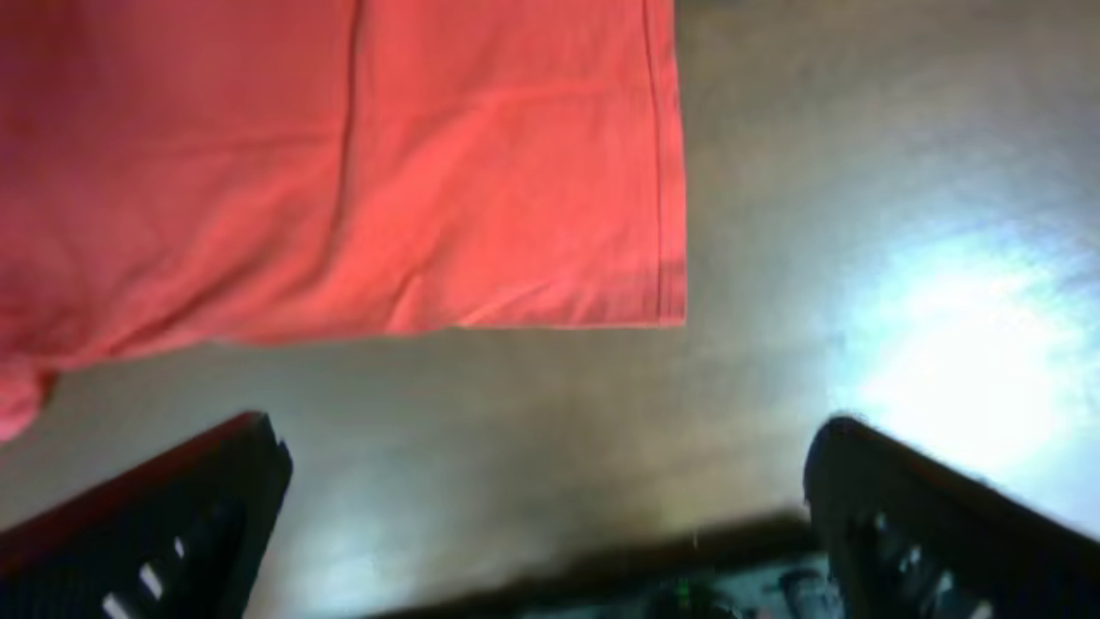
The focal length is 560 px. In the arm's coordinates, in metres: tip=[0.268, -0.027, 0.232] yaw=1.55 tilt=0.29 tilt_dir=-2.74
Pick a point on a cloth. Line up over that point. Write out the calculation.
Cloth: at (303, 169)
Spot straight below the gripper: (596, 299)
Offset right in the picture ≈ -0.179 m
Offset up in the picture ≈ 0.076 m
Picture right, in the arm's axes = (cos(yaw), sin(yaw)) = (cos(1.55), sin(1.55)) = (0.021, 1.000)
Picture up, in the arm's axes = (-sin(yaw), cos(yaw)) = (-1.000, 0.021)
Move = offset right · picture right + offset up · picture up = -0.179 · (0.021, 1.000) + 0.076 · (-1.000, 0.021) = (-0.080, -0.177) m
Goal = tip + move = (0.268, -0.027) + (-0.080, -0.177) = (0.188, -0.204) m
Length of the move = √((-0.080)² + (-0.177)²) = 0.194 m
Already lined up (within 0.02 m)? 0.194 ≥ 0.02, so no
